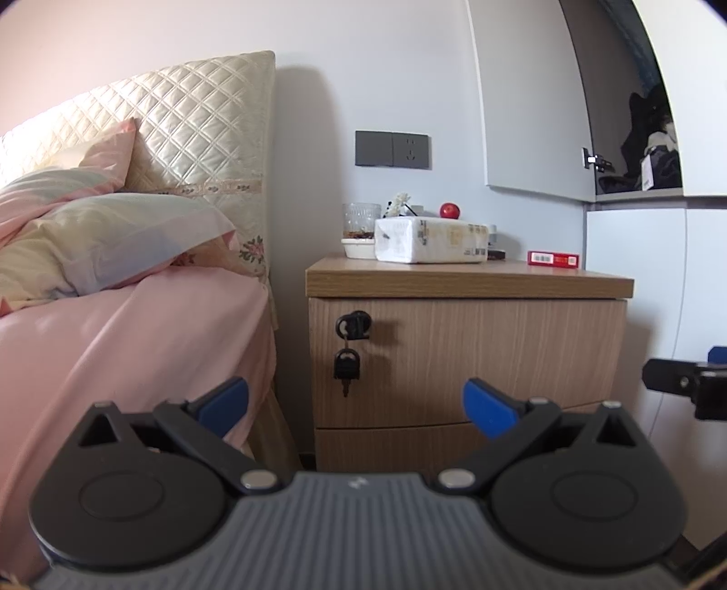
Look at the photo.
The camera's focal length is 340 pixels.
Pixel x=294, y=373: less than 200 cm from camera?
Yes.
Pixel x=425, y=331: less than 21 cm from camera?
No.
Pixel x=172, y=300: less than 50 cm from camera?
Yes.
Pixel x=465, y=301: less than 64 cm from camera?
Yes.
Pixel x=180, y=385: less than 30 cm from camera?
Yes.
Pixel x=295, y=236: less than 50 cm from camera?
No.
